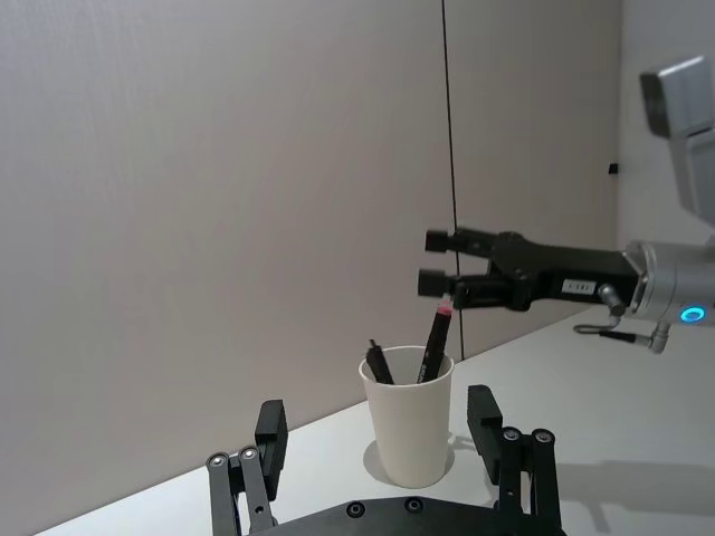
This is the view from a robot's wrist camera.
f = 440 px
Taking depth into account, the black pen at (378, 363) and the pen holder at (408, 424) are 6.0 centimetres apart.
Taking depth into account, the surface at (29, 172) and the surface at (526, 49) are 62.8 centimetres apart.
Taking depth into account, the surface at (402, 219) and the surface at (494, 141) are 19.1 centimetres apart.
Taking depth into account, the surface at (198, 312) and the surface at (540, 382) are 44.2 centimetres apart.
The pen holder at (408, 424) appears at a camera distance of 38.9 centimetres.
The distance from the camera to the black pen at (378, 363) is 40.9 centimetres.
